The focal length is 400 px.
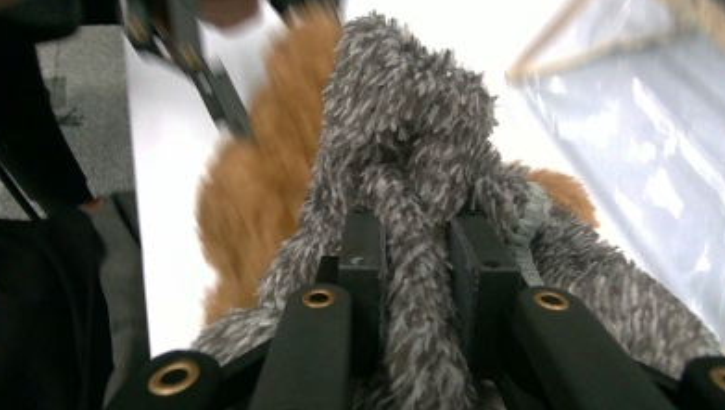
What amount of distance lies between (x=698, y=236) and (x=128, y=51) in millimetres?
472

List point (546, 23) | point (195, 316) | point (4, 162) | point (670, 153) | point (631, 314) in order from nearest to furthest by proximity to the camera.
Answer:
point (631, 314)
point (195, 316)
point (670, 153)
point (546, 23)
point (4, 162)

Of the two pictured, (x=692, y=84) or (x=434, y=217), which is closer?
(x=434, y=217)

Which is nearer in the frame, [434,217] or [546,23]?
[434,217]

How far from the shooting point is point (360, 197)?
0.309 feet

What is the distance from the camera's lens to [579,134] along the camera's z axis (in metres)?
0.308

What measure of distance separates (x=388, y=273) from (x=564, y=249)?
49 millimetres

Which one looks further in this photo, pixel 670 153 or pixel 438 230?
pixel 670 153

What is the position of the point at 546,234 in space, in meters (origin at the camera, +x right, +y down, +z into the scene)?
(0.048, 0.008, 0.104)

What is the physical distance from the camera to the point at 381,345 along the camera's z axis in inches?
2.95

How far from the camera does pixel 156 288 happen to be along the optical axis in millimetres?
249

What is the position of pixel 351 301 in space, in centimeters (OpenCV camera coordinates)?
(-0.2, 1.7, 7.3)

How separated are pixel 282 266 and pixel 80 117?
4.631 feet

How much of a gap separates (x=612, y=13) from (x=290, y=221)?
0.402 metres

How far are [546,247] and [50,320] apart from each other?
332mm

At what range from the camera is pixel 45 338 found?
0.909 ft

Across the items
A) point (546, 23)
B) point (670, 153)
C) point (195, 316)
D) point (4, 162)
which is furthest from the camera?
point (4, 162)

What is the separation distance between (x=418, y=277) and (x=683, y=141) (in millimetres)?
331

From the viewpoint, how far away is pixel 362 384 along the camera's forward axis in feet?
0.243

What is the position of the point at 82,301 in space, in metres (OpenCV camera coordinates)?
(-0.215, 0.074, 0.312)

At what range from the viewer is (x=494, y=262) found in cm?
7.3

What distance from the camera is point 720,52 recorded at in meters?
0.354

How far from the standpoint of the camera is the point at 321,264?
3.43 inches
